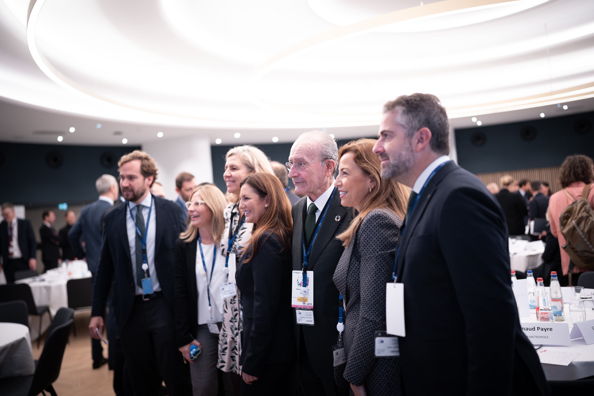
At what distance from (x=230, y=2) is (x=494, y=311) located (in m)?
4.81

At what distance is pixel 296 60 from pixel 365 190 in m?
5.81

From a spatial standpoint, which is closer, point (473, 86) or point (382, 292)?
point (382, 292)

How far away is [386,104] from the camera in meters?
1.39

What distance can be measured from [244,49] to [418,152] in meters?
5.57

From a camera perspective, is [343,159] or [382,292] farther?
[343,159]

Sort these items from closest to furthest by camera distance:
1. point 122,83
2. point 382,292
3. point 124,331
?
point 382,292 → point 124,331 → point 122,83

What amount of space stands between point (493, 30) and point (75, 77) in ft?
22.6

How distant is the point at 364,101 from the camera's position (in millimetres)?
9320

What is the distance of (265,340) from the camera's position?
1.93 m

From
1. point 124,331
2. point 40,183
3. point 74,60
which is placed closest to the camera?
point 124,331

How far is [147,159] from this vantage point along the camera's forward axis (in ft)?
9.81

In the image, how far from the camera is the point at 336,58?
7.02m

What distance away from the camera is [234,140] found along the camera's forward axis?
37.5 ft

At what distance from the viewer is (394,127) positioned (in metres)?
1.36

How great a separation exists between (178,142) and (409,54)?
244 inches

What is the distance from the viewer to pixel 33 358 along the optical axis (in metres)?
3.06

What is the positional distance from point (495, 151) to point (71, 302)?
41.3ft

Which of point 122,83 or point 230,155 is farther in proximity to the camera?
point 122,83

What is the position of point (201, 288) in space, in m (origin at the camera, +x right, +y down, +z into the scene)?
(-0.64, 0.61, 2.62)

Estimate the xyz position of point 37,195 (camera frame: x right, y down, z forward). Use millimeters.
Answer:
(-6616, -63, 9914)

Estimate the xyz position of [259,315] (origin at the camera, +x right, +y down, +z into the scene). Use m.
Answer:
(-0.18, 0.58, 1.93)

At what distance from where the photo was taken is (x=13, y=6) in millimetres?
4184
